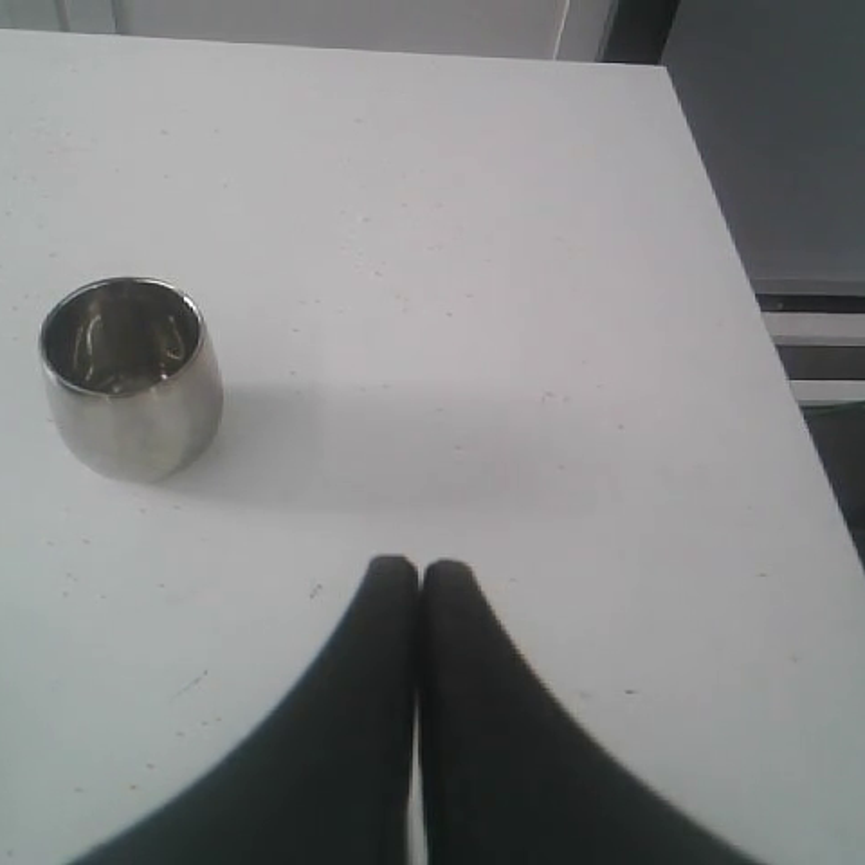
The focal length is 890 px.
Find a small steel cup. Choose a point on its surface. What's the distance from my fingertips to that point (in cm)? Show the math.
Where the fingertips would meet: at (417, 631), depth: about 12.0 cm
Small steel cup: at (125, 346), depth: about 41.6 cm
Ahead = object depth - fingertip depth = 41.6 - 12.0 = 29.6 cm
Right of the fingertips: about -13.8 cm
Down from the fingertips: about -5.4 cm
Total distance = sqrt(ahead^2 + right^2 + down^2) = sqrt(29.6^2 + (-13.8)^2 + (-5.4)^2) = 33.1 cm
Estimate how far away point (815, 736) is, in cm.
37.4
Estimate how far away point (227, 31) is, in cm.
108.1
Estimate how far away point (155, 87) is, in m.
0.61
